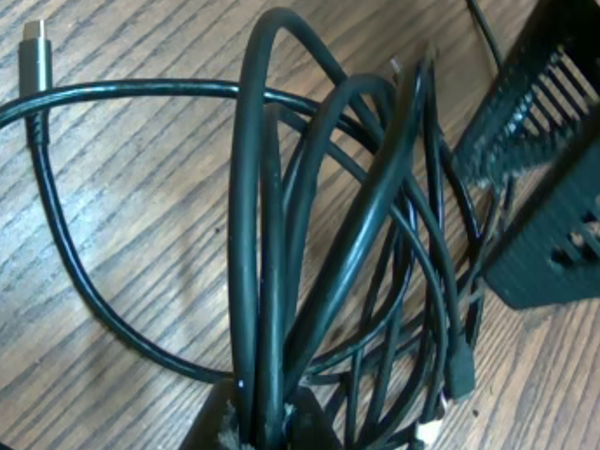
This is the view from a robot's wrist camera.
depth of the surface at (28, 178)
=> 7.2 in
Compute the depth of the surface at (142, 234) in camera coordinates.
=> 7.8 in
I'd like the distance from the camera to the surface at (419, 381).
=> 8.6 in
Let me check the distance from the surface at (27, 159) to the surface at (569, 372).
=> 10.3 in
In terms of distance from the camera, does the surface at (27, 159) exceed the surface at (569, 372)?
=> No
